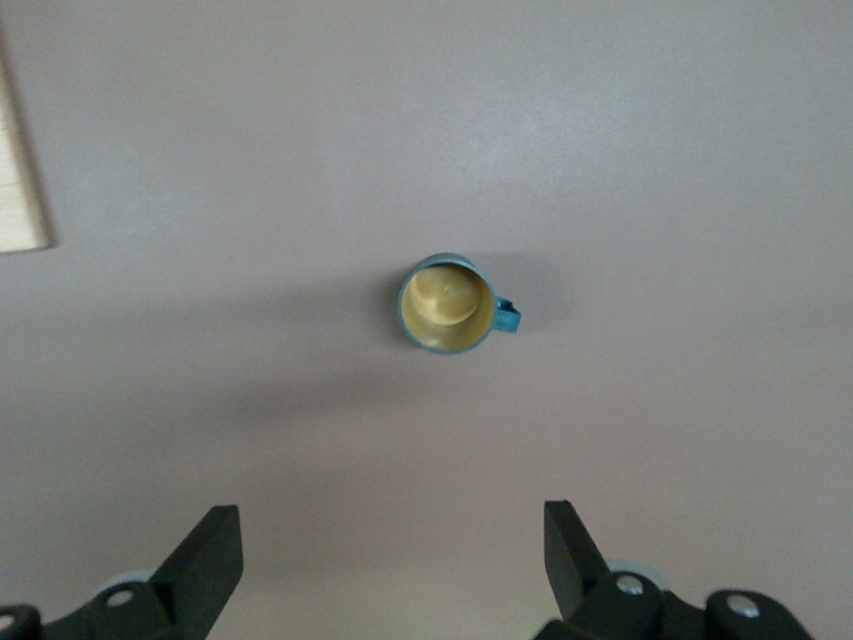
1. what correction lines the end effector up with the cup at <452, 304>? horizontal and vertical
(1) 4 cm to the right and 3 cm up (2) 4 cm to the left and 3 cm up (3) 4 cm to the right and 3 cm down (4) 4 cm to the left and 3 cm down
(1) 4 cm to the right and 3 cm up
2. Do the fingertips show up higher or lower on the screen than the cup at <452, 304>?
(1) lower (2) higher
(1) lower
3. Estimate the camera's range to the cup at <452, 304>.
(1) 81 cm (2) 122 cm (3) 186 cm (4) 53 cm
(4) 53 cm
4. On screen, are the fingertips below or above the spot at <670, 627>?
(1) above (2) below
(1) above
